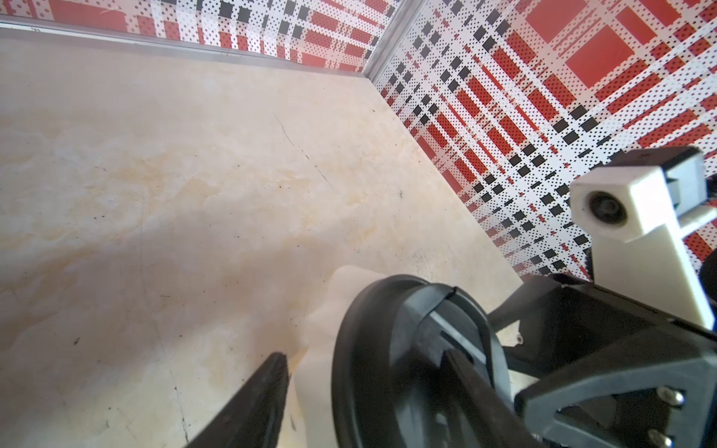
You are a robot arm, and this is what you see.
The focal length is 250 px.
The surface at x=65, y=363 lies at a distance from the surface at x=452, y=199 of about 611 mm.
The surface at x=420, y=239 has a depth from the camera of 451 mm.
distance from the surface at x=441, y=228 to the surface at x=68, y=29 is roughly 584 mm
The camera's distance to the surface at x=441, y=228 is greater than its distance to the surface at x=105, y=72 by 228 mm.
Of the surface at x=452, y=199 and the surface at x=65, y=363, the one sitting further away is the surface at x=452, y=199.
The range from the camera to the surface at x=284, y=232 is 305 mm.
